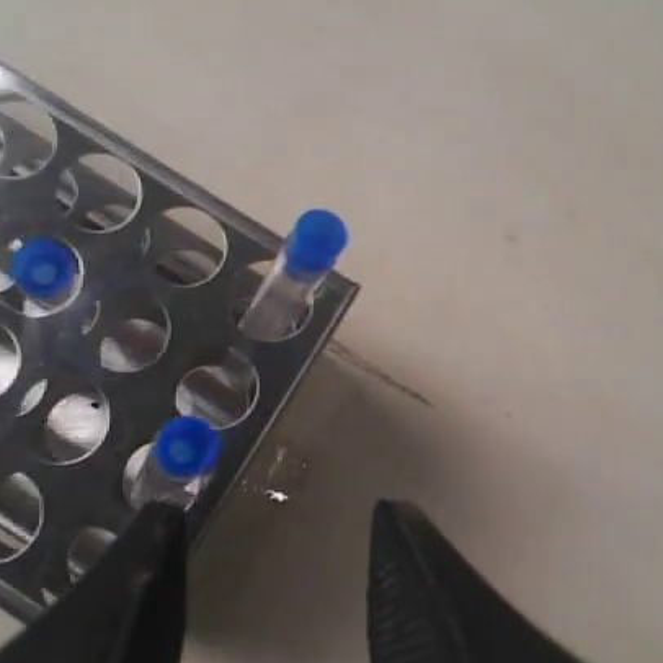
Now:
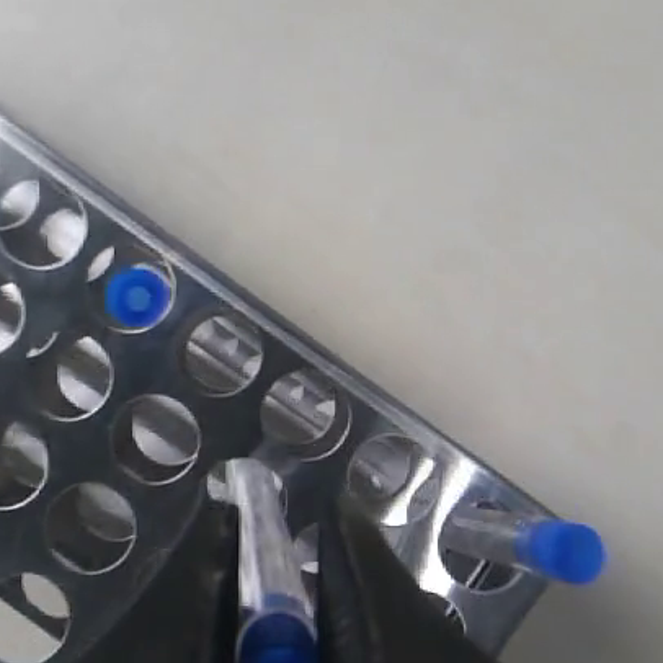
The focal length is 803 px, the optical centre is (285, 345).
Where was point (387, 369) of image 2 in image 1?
hidden
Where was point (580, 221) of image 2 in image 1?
[386, 112]
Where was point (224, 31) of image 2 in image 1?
out of view
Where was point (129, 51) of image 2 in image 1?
out of view
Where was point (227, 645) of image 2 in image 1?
on the gripper
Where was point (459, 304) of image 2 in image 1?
[282, 188]
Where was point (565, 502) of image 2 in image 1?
[392, 363]
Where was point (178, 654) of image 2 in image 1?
on the gripper
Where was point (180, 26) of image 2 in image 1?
out of view
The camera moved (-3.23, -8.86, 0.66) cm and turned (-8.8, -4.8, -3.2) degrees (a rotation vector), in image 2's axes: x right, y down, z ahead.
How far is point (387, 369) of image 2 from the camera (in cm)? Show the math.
In image 1: hidden, so can't triangulate
Depth ≈ 27.8 cm
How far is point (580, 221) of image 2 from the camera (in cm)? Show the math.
In image 1: (386, 112)
Lens distortion: small
Without the rotation = (386, 112) rotated by (8.8, 4.8, 3.2) degrees = (481, -25)
Disparity in y = -25 - 221 = -246 px
Pixels from centre = -25 - 345 = -370 px
Depth = (focal length * move down - pixels from centre * move ahead) / disparity = (803 * (-8.86) - (-370) * 0.66) / (-246) = (-7114.58 - (-244.2)) / (-246) = -6870.38 / (-246) = 27.9 cm
